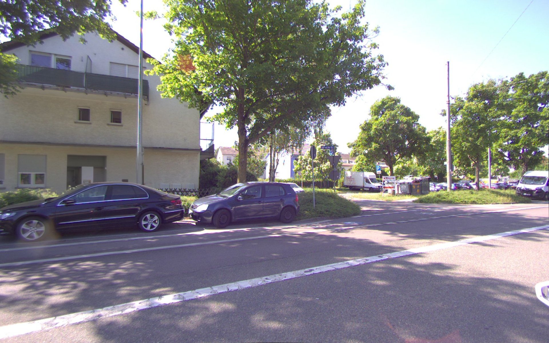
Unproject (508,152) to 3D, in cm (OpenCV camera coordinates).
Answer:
(2431, -209, 2954)

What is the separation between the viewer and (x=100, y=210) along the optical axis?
25.4 feet

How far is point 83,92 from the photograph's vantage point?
15332 millimetres

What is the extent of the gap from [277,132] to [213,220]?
1128 cm

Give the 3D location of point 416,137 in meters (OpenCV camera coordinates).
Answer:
(14.59, -3.62, 29.44)

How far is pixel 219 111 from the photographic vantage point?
1573cm

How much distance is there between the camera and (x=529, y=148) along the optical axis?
2741 centimetres

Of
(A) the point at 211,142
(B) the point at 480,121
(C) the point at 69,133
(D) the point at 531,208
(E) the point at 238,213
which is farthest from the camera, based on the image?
(B) the point at 480,121

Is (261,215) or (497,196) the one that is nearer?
(261,215)

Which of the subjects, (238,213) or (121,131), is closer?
(238,213)

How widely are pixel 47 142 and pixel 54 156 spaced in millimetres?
1357

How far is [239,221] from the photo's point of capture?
10.3m

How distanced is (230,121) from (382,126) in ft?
55.0

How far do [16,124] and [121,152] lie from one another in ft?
16.6

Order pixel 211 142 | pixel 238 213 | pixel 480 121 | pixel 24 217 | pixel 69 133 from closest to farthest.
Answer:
pixel 24 217, pixel 238 213, pixel 69 133, pixel 211 142, pixel 480 121

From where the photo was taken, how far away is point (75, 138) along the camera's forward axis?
52.3 ft

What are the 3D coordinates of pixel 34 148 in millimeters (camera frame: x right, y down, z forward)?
(-13083, -1291, 15232)

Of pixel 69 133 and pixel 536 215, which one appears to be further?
pixel 69 133

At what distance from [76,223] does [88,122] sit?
1099cm

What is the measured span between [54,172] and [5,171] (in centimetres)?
211

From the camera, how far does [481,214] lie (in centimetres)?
1148

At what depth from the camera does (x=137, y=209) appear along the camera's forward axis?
8230mm

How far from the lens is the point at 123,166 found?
16867mm
